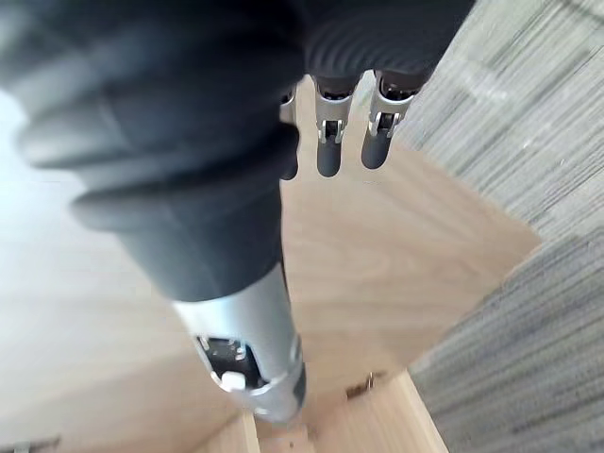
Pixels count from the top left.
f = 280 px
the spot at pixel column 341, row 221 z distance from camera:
264 mm.
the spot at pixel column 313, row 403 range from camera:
569 mm.
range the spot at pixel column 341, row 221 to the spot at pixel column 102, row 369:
251 mm.
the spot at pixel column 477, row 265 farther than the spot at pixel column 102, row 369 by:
184 mm.
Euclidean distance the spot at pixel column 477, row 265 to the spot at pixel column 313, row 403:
394 mm.
